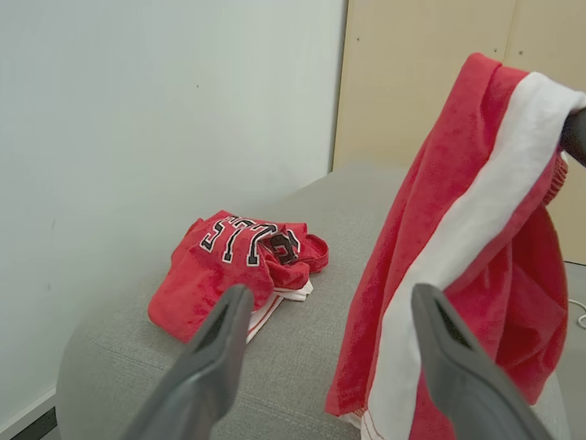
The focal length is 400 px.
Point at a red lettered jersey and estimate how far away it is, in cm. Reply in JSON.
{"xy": [236, 250], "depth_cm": 40.1}
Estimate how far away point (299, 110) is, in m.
1.30
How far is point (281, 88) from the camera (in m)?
1.15
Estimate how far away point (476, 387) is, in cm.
7.5
